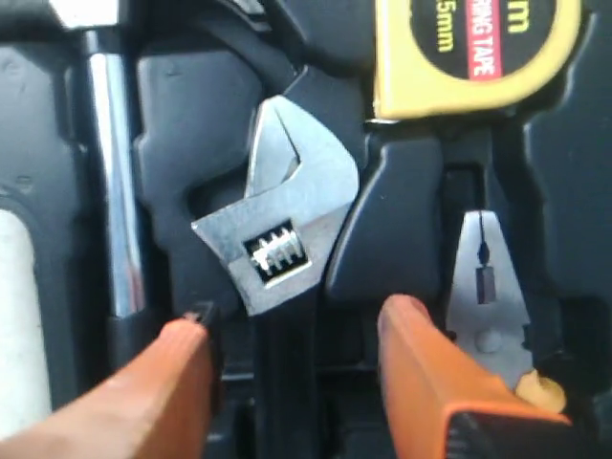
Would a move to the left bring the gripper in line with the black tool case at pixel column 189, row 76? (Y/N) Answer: Y
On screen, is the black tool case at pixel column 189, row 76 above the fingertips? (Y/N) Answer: Y
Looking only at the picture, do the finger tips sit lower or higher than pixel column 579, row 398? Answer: higher
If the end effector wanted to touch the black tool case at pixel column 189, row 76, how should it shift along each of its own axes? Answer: 27 mm to the left, 62 mm up, 15 mm forward
